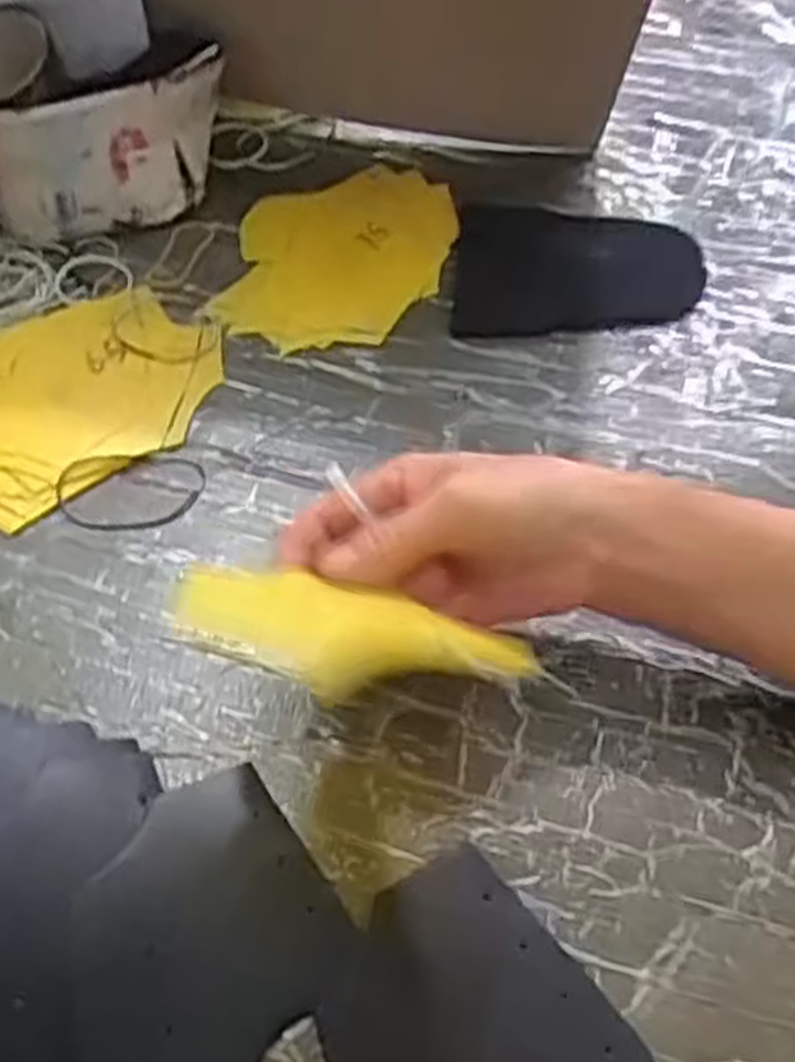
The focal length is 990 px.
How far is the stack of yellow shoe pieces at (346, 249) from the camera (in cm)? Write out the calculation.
Opposite edges: (239, 239), (456, 239)
Real size ≈ 11.9 cm
Apparent size = 456 - 239 = 217 px
Distance from the camera = focal length × real size / apparent size = 990 × 11.9 / 217 = 54.3 cm
